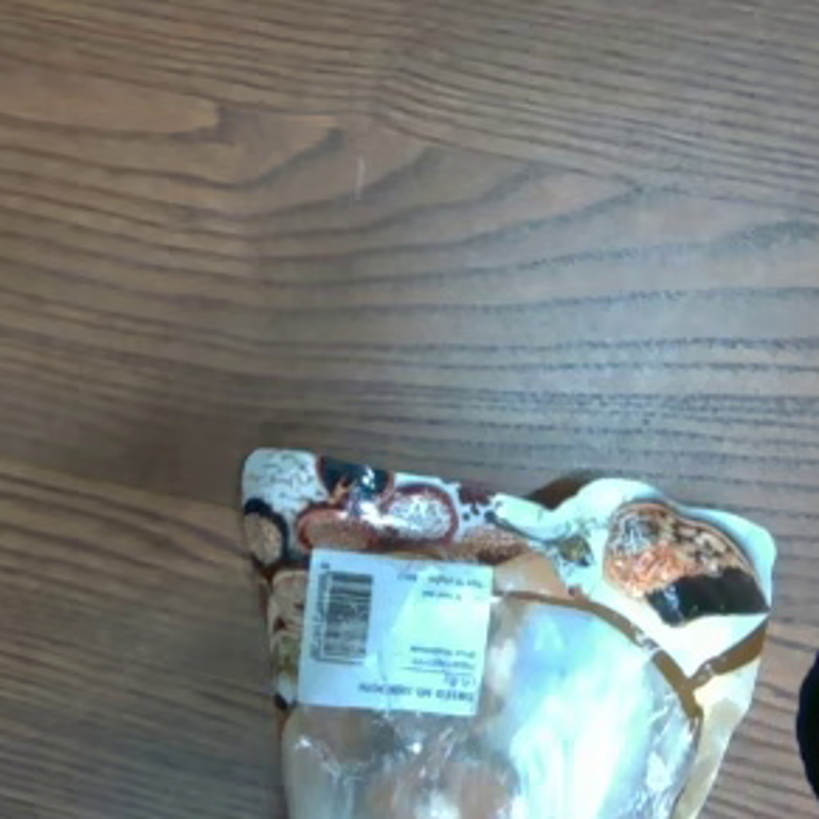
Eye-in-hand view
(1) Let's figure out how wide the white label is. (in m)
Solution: 0.049 m
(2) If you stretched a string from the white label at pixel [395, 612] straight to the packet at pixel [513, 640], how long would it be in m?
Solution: 0.035 m
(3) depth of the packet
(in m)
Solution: 0.250 m
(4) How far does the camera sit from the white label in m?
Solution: 0.242 m
